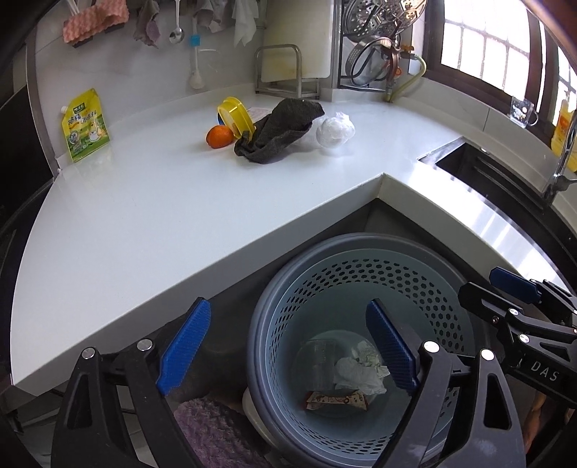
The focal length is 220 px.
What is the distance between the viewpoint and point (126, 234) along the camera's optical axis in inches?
6.41

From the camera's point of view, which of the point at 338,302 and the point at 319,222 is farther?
the point at 338,302

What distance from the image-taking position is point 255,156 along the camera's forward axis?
0.234 meters

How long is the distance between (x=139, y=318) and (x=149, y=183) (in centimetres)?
17.2

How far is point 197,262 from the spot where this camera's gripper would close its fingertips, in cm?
6.8

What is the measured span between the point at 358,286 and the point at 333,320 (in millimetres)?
93

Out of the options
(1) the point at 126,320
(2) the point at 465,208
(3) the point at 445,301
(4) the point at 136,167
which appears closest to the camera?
(1) the point at 126,320

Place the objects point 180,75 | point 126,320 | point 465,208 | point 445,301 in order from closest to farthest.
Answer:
point 126,320 → point 465,208 → point 445,301 → point 180,75

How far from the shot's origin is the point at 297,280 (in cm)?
23.5

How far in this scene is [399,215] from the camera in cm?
26.8

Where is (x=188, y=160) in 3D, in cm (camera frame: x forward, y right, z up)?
(25.8, -13.3, 10.7)

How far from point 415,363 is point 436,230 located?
0.670ft

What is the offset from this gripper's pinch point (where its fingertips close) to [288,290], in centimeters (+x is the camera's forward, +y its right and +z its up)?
(9.6, 0.0, -1.7)

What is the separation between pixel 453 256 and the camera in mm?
215

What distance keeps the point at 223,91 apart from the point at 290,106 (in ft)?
1.649

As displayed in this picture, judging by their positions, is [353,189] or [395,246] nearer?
[353,189]

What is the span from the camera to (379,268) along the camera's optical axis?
11.15 inches

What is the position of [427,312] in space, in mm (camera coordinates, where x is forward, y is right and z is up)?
(263, 201, -104)

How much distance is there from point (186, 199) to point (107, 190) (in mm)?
154

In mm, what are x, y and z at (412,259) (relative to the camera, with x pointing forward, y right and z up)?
(251, 158, -23)

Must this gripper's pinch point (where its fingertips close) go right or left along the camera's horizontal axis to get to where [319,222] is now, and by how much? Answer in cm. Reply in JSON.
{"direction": "right", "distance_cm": 2.9}

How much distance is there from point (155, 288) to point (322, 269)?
0.185 metres

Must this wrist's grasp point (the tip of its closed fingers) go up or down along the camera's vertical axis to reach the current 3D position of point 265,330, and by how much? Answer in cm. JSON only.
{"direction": "down", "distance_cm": 4.5}

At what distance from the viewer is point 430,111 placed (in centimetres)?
54.1

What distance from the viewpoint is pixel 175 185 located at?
0.215m

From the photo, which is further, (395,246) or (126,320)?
(395,246)

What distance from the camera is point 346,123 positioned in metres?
0.228
